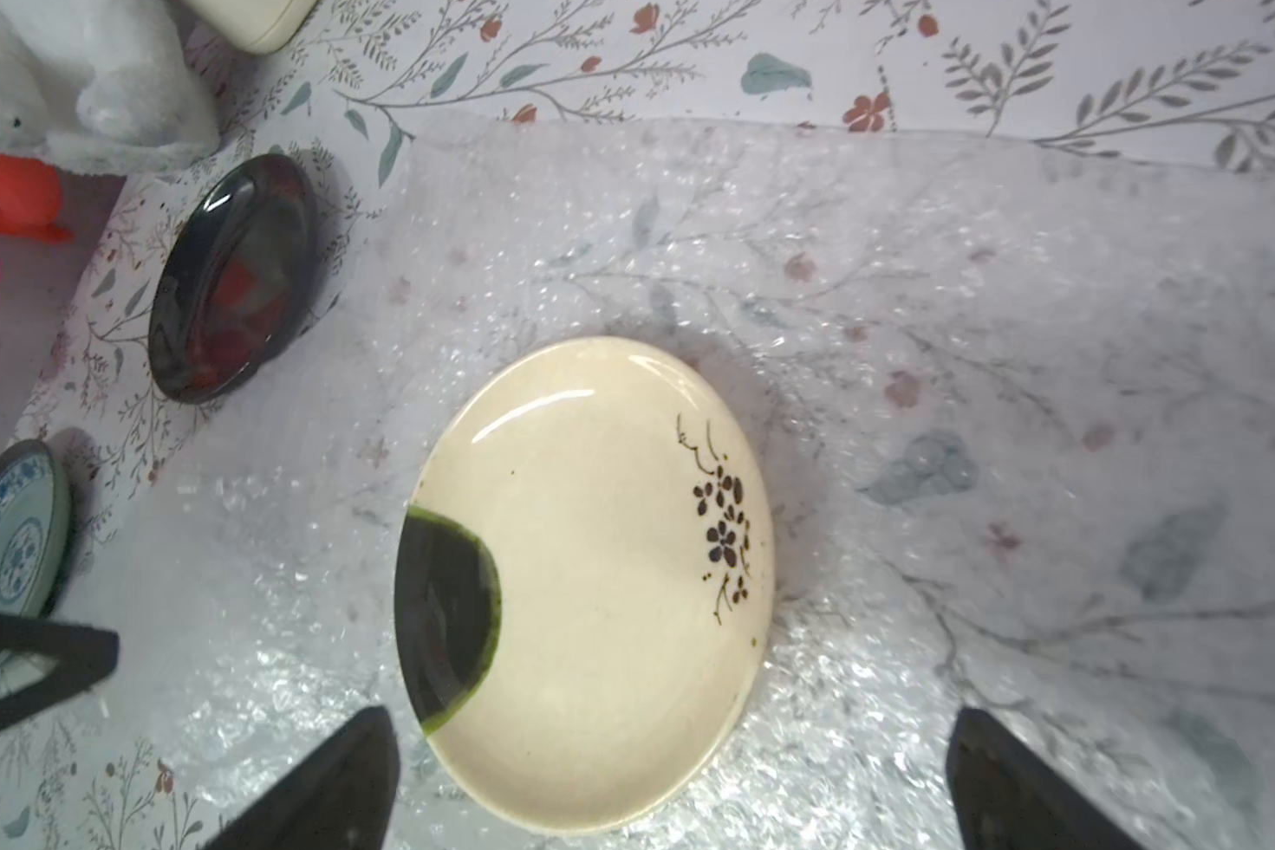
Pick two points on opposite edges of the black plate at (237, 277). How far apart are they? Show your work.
Physical size: about 14.8 cm
Opposite edges: (171, 399), (302, 169)
Apparent size = sqrt((302 - 171)^2 + (399 - 169)^2) = 265 px
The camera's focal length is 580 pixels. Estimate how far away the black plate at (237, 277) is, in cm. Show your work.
Depth = focal length * physical size / apparent size = 580 * 14.8 / 265 = 32.4 cm
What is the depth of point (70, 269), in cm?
52.0
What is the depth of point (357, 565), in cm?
27.2
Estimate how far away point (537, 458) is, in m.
0.243
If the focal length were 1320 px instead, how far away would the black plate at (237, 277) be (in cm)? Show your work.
Depth = focal length * physical size / apparent size = 1320 * 14.8 / 265 = 73.7 cm
